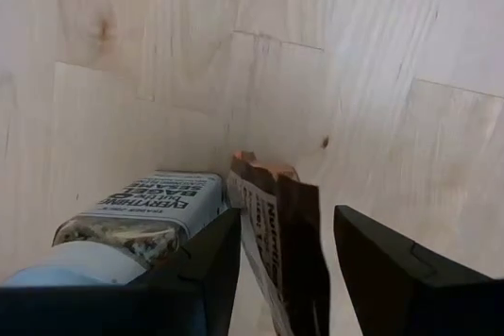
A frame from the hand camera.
> Could you tell me how far to the left or right the jar near 130,227 is from the fingers, in metres? Round it. Reply in plain English.
Roughly 0.05 metres left for the jar near 130,227.
> Say the depth of the jar near 130,227. Give it in metres. Round it. Reply in plain English.
About 0.09 metres.
